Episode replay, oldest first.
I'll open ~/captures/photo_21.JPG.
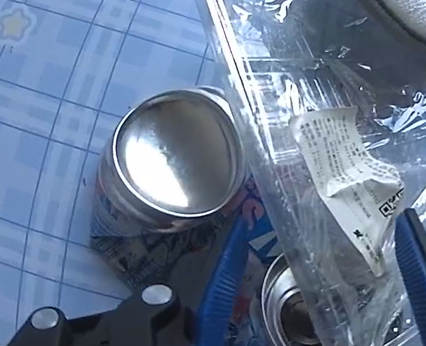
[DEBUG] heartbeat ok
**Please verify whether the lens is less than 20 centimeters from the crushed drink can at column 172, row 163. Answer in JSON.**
{"result": true}

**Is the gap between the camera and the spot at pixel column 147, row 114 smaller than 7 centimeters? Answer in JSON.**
{"result": false}

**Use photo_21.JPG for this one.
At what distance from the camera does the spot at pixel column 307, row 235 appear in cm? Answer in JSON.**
{"result_cm": 10.8}

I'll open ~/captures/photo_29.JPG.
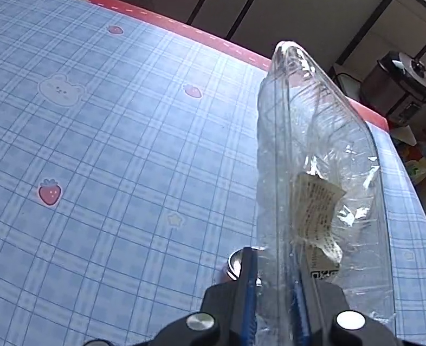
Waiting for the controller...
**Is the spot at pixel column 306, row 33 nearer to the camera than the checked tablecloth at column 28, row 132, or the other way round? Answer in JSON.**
{"result": "checked tablecloth at column 28, row 132"}

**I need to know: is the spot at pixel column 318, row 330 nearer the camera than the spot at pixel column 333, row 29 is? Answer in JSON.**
{"result": true}

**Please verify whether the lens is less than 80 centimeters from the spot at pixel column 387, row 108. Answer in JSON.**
{"result": false}

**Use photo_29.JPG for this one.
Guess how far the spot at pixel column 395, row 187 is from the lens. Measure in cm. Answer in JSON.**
{"result_cm": 50.8}

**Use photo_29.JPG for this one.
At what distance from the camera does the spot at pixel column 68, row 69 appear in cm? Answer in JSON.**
{"result_cm": 42.2}

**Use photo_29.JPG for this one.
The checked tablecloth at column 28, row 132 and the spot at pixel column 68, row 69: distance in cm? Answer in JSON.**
{"result_cm": 12.4}

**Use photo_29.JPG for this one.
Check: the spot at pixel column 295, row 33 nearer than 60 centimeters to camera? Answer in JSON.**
{"result": false}

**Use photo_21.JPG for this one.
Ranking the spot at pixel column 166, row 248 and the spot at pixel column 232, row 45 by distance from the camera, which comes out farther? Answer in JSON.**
{"result": "spot at pixel column 166, row 248"}

